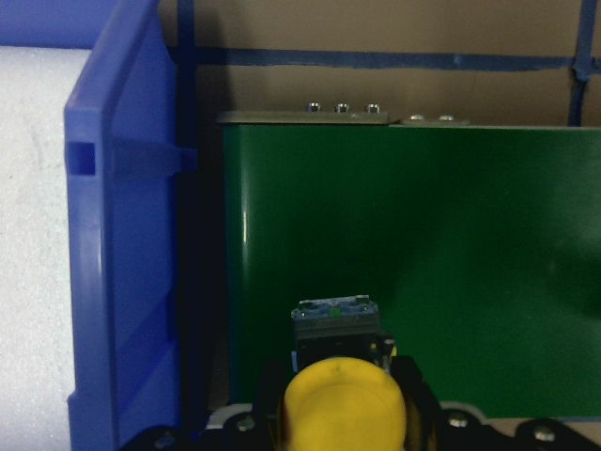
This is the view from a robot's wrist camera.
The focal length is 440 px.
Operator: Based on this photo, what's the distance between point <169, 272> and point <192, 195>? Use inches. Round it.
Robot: 2
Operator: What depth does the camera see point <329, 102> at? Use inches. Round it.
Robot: 11
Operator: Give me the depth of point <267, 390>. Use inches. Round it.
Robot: 5
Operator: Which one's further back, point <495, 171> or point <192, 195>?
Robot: point <192, 195>
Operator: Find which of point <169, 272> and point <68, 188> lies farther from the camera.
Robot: point <169, 272>
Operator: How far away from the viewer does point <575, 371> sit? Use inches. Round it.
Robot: 9
